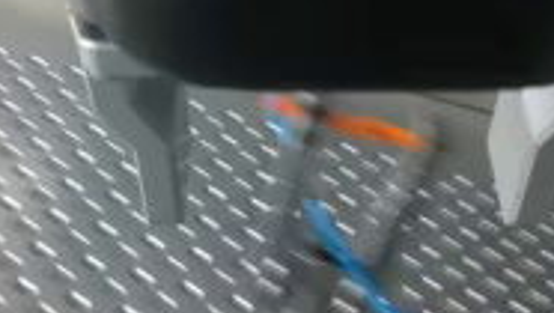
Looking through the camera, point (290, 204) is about 413 millimetres away.
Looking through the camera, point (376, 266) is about 395 millimetres away.
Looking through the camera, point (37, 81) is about 435 millimetres away.
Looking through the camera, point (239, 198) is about 407 millimetres away.
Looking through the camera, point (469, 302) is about 392 millimetres away.
